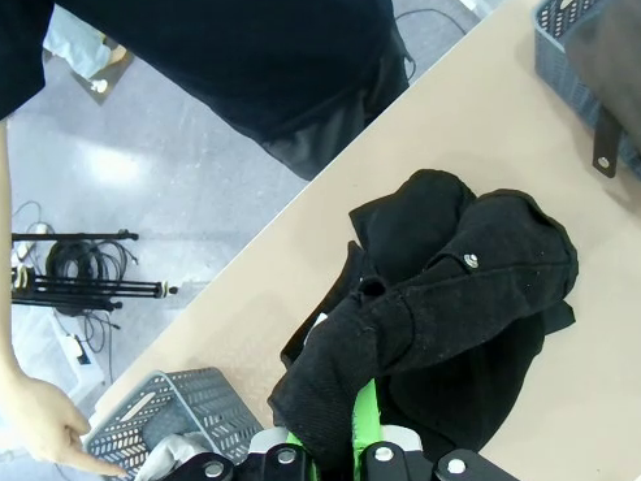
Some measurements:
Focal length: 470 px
The distance between the lens and the spot at pixel [154, 315] is 175.2 cm.
The distance between the lens and the spot at pixel [76, 25] is 164.2 cm.
The distance between the lens and the spot at pixel [359, 109] is 79.4 cm.
The distance between the lens and the spot at pixel [208, 320] is 67.6 cm.
The distance between the lens and the spot at pixel [128, 449] is 65.1 cm.
